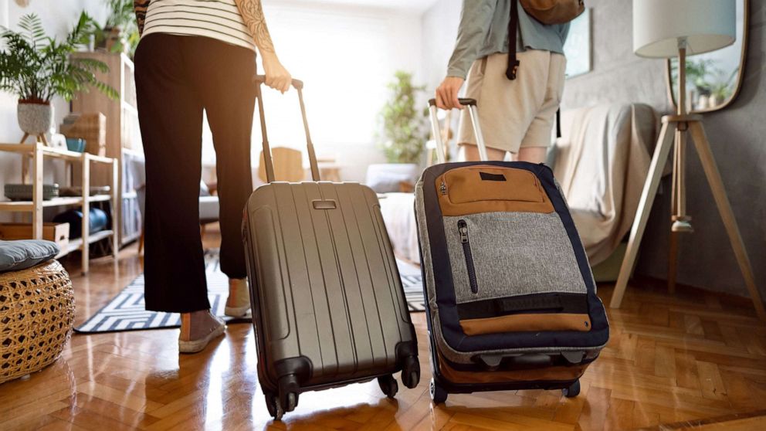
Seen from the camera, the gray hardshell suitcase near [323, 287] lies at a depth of 187 cm.
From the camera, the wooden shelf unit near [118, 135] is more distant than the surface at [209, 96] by 252 cm.
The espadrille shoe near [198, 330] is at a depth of 234 cm.
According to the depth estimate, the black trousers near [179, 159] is 223 cm from the camera.
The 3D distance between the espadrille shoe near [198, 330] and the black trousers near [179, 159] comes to 58 cm.
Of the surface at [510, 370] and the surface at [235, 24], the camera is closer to the surface at [510, 370].
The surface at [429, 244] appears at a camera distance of 189 cm.
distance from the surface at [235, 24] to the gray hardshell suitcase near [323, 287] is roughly 96 cm
